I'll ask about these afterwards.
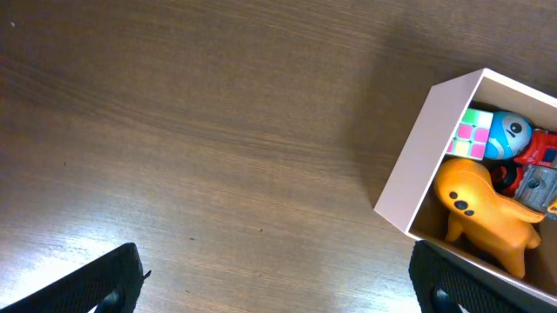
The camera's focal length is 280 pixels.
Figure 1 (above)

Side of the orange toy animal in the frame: right.
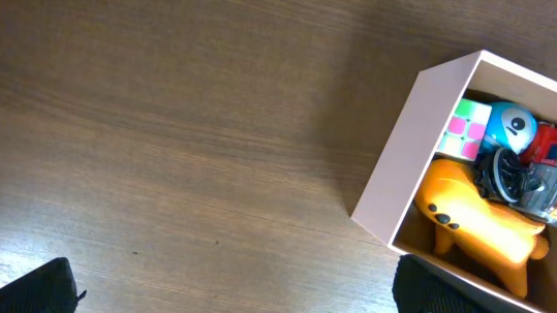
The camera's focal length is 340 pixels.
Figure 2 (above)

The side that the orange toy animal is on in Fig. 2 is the right.
